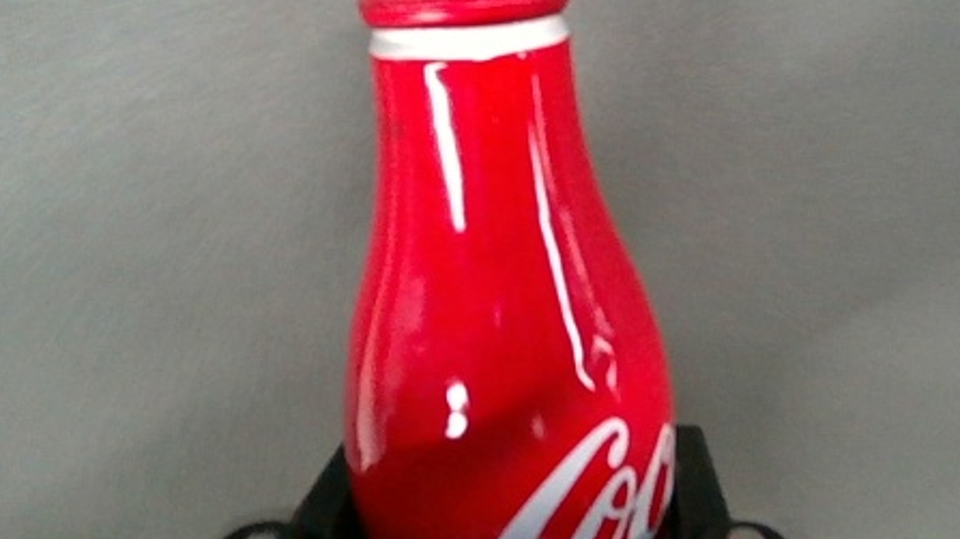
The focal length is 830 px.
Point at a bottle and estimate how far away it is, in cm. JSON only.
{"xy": [507, 421], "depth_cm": 10.3}
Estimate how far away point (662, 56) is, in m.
0.184
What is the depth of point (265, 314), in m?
0.195
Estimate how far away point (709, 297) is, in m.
0.201
